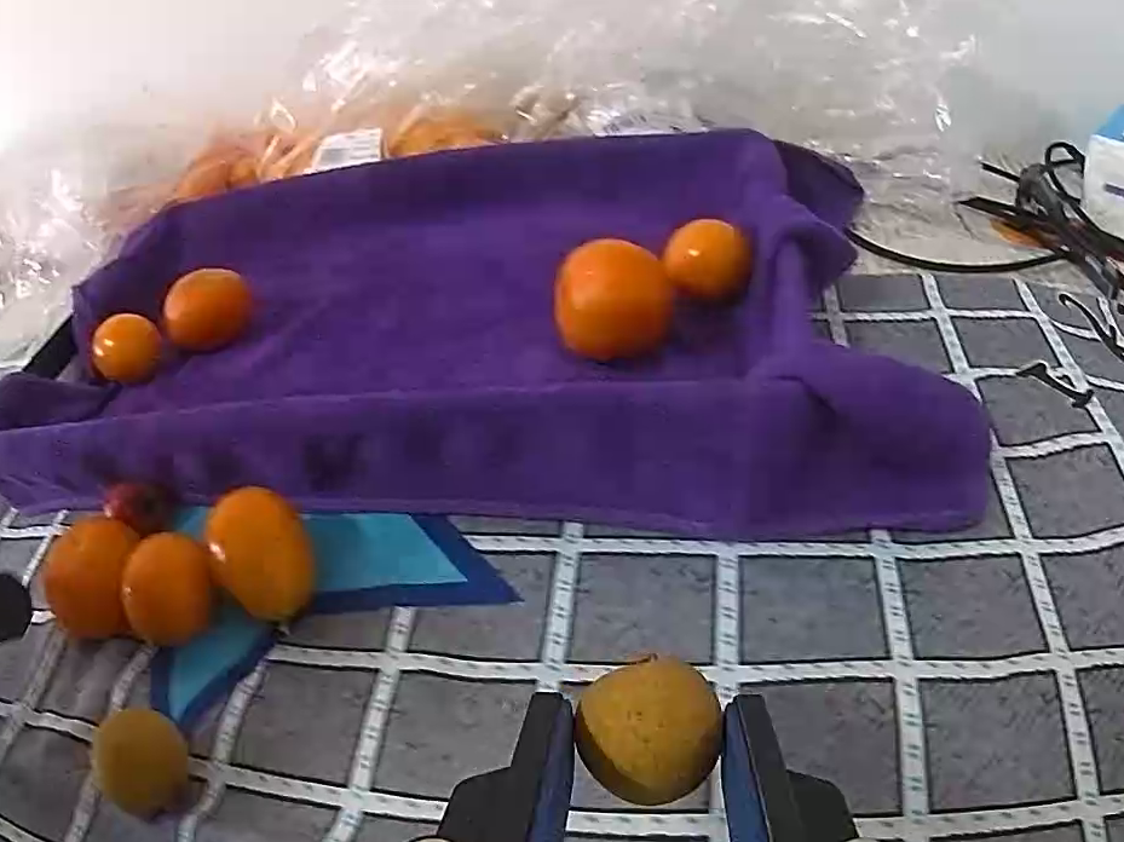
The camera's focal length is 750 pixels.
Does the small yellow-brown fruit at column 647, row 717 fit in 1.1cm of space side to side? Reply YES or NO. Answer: NO
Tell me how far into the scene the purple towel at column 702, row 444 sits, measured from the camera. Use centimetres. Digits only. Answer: 19.2
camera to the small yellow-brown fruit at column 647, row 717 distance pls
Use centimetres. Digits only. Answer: 10.8
